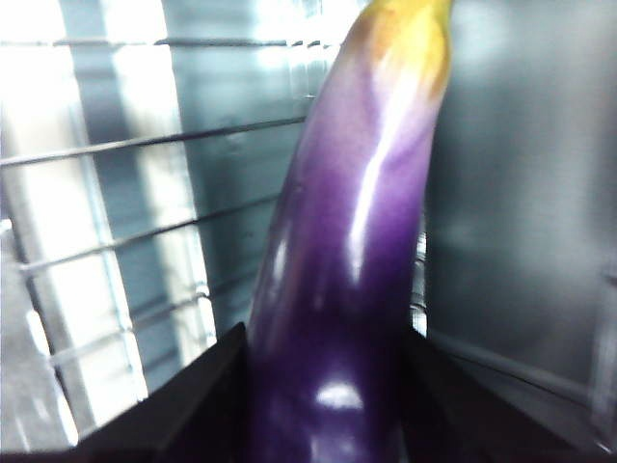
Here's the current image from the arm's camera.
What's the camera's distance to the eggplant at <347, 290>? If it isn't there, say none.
The eggplant at <347, 290> has a depth from the camera of 8.9 cm.
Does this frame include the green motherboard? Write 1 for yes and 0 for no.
0
